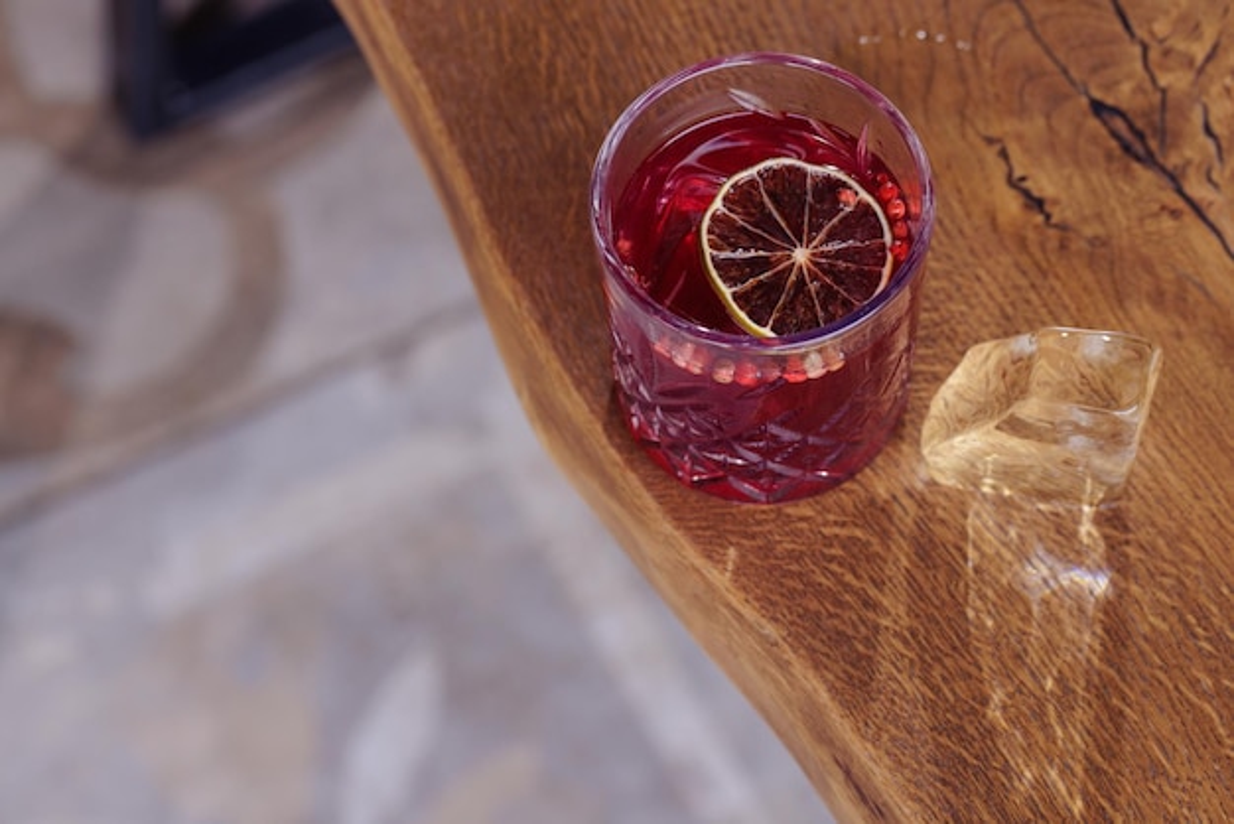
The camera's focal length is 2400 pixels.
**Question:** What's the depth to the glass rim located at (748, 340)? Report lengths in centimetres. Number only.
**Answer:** 55.9

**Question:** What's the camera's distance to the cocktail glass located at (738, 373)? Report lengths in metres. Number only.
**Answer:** 0.577

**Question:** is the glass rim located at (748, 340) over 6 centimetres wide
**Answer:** yes

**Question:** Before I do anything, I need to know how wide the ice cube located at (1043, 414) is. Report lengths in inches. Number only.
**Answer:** 1.7

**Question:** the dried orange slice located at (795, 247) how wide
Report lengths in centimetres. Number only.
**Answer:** 4.6

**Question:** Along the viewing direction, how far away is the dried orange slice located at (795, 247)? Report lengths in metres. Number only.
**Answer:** 0.580

